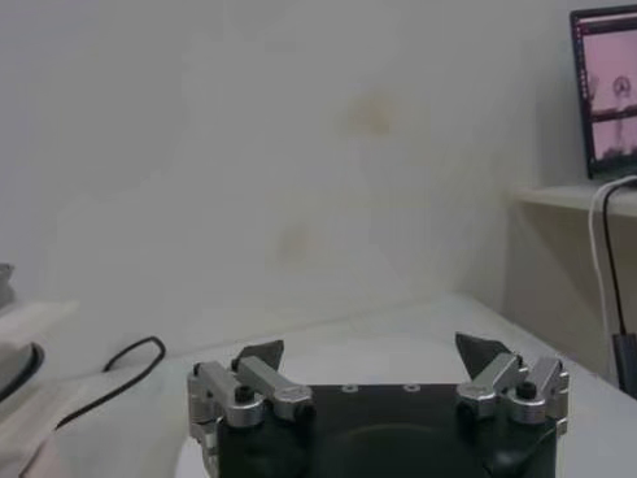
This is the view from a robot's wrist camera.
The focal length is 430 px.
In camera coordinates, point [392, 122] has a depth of 0.696 m.
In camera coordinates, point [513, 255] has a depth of 0.774 m.
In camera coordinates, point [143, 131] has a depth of 0.637 m.
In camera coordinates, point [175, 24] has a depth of 0.618 m.
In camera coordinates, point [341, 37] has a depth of 0.659 m.
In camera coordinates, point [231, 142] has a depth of 0.658 m.
